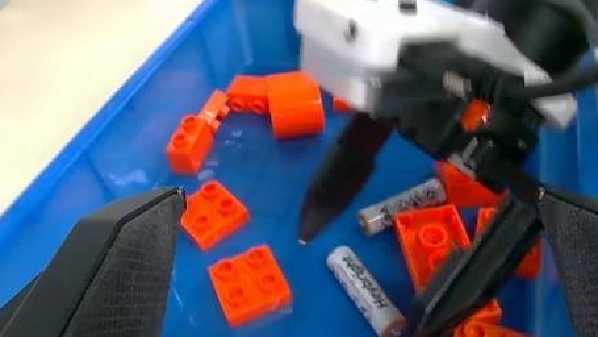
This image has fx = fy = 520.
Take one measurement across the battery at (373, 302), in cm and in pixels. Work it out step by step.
Actual span ≈ 4.8 cm
Edges: (335, 251), (398, 335)
Span in pixels = √((398 - 335)² + (335 - 251)²) = 105 px
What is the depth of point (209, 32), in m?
0.330
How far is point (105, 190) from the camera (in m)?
0.255
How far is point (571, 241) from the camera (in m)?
0.090
